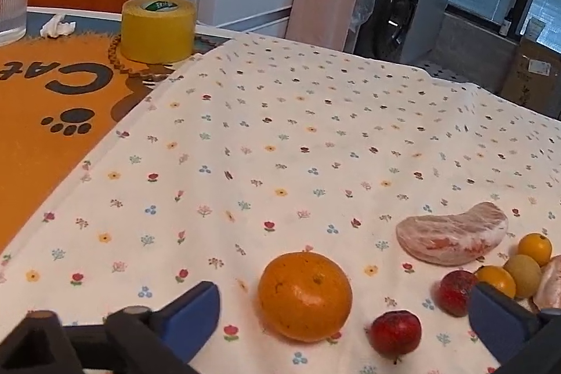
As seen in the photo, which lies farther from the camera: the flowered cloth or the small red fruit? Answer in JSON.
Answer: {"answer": "flowered cloth"}
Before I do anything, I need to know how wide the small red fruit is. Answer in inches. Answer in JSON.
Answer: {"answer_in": 1.0}
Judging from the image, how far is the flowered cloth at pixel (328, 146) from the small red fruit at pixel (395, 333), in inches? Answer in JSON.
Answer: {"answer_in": 7.0}
